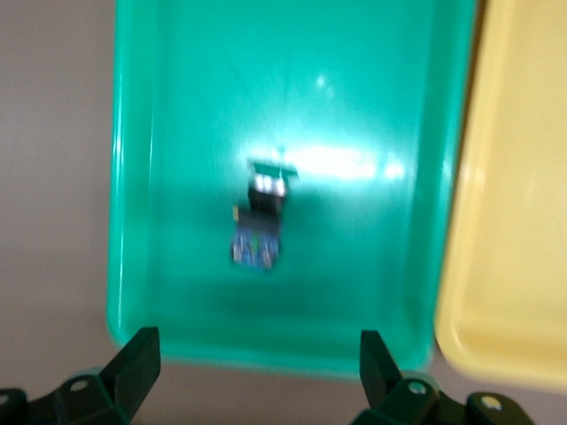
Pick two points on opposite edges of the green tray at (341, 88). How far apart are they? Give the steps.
Real size: about 24.9 cm
Edge pixels: (112, 179), (451, 190)
Size in pixels = sqrt((451 - 112)^2 + (190 - 179)^2) = 339 px
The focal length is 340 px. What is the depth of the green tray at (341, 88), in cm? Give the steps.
Distance = focal length * real size / size in pixels = 340 * 24.9 / 339 = 25.0 cm
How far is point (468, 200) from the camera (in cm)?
24.2
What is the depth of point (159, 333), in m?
0.278
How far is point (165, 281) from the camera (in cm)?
28.5
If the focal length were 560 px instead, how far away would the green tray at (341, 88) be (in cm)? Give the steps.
Distance = focal length * real size / size in pixels = 560 * 24.9 / 339 = 41.1 cm
